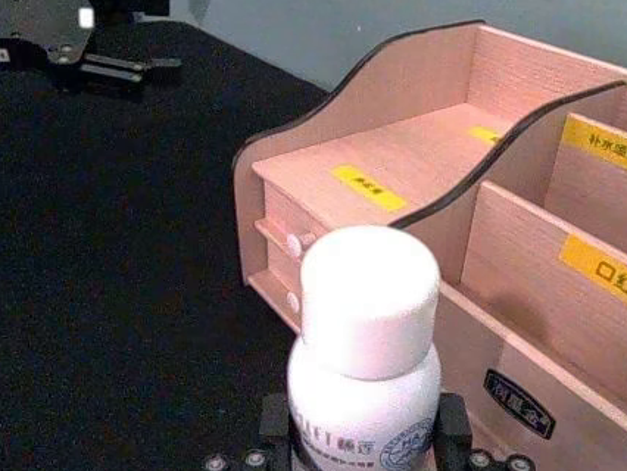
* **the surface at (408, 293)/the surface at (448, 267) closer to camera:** The surface at (408, 293).
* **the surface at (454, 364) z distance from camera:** 229 millimeters.
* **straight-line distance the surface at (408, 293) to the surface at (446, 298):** 100 millimeters.
